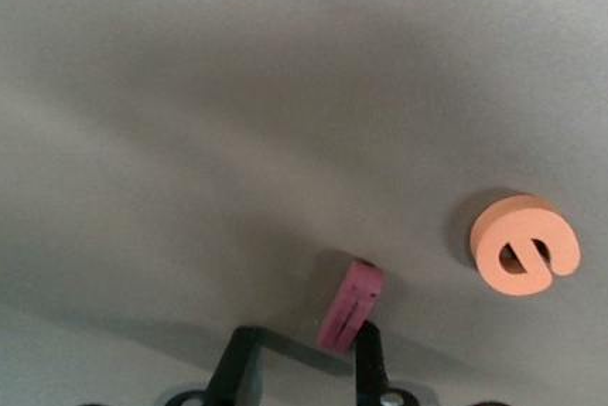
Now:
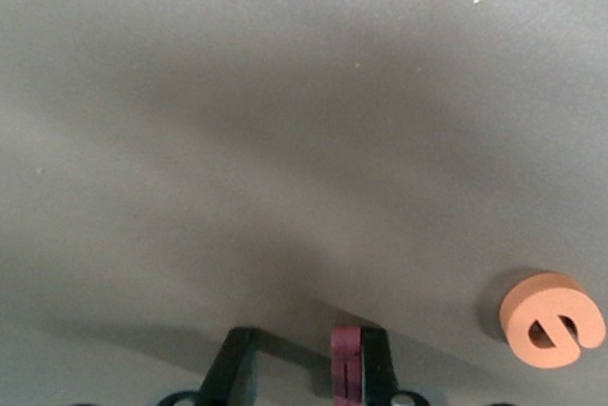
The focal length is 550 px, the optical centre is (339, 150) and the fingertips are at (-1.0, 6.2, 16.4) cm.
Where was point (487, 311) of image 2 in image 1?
[457, 234]
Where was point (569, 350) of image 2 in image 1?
[540, 276]
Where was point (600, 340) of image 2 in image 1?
[573, 267]
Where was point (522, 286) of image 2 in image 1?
[495, 207]
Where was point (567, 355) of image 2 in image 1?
[538, 283]
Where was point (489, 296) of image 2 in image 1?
[460, 216]
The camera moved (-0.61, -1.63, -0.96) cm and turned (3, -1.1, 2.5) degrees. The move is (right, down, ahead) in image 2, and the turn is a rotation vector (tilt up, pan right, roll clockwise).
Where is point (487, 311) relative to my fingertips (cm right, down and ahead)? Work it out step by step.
Same point in image 1: (457, 234)
Lens distortion: small
With the camera's turn undone = (457, 234) rotated by (-3, 1.1, -2.5) degrees = (473, 259)
Shift in y = 259 − 311 = -52 px
Pixels from centre = 259 − 150 = 109 px
Depth = (focal length × move down − pixels from centre × move ahead) / shift = (550 × (-1.63) − 109 × (-0.96)) / (-52) = (-896.5 − (-104.64)) / (-52) = -791.86 / (-52) = 15.2 cm
Right of the camera = (x − centre x) × depth / focal length = (487 − 339) × 15.2 / 550 = 4.1 cm
Down from the camera = (y − centre y) × depth / focal length = (311 − 150) × 15.2 / 550 = 4.4 cm
Offset = (right, down, depth) − fingertips = (4.1, 4.4, 15.2) − (-1.0, 6.2, 16.4) = (5.1, -1.8, -1.2) cm
Between the fingers? no
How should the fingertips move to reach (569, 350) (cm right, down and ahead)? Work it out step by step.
Same point in image 1: (540, 276)
Lens distortion: small
With the camera's turn undone = (540, 276) rotated by (-3, 1.1, -2.5) degrees = (561, 298)
Shift in y = 298 − 350 = -52 px
Pixels from centre = 298 − 150 = 148 px
Depth = (focal length × move down − pixels from centre × move ahead) / shift = (550 × (-1.63) − 148 × (-0.96)) / (-52) = (-896.5 − (-142.08)) / (-52) = -754.42 / (-52) = 14.5 cm
Right of the camera = (x − centre x) × depth / focal length = (569 − 339) × 14.5 / 550 = 6.1 cm
Down from the camera = (y − centre y) × depth / focal length = (350 − 150) × 14.5 / 550 = 5.3 cm
Offset = (right, down, depth) − fingertips = (6.1, 5.3, 14.5) − (-1.0, 6.2, 16.4) = (7.1, -0.9, -1.9) cm
Between the fingers? no
